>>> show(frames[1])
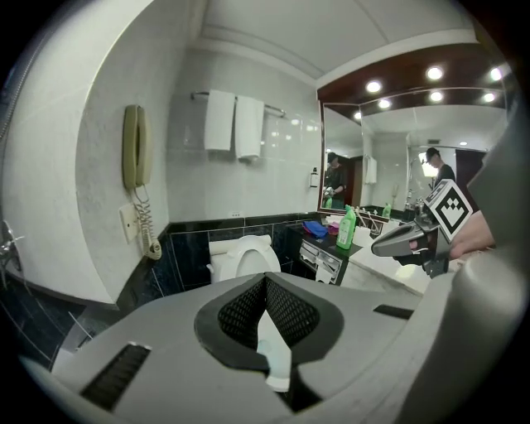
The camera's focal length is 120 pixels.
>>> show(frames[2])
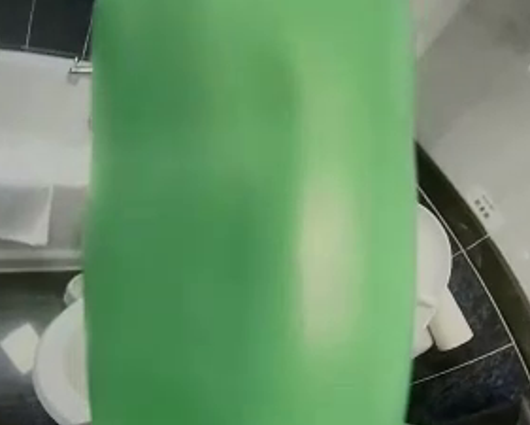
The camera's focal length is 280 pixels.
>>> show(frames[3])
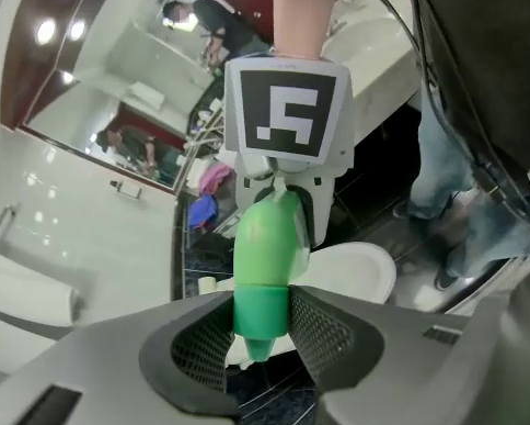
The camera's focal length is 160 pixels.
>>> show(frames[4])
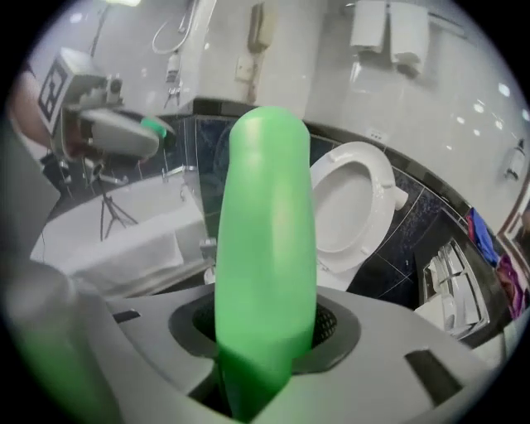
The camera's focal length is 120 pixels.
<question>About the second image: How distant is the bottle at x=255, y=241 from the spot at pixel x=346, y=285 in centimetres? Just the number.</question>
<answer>1.8</answer>
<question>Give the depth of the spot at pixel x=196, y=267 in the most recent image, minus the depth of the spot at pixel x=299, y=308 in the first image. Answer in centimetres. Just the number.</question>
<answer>61.7</answer>
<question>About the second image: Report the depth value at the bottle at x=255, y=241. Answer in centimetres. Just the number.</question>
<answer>4.8</answer>
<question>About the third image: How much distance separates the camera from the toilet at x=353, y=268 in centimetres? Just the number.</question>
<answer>70.0</answer>
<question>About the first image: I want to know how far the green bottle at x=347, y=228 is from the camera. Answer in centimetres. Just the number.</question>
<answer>60.1</answer>
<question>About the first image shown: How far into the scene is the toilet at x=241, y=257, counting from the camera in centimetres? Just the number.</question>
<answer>60.3</answer>
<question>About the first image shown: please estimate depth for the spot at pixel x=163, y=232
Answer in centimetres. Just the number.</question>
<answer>51.1</answer>
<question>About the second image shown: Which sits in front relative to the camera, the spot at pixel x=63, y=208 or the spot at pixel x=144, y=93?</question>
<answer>spot at pixel x=144, y=93</answer>
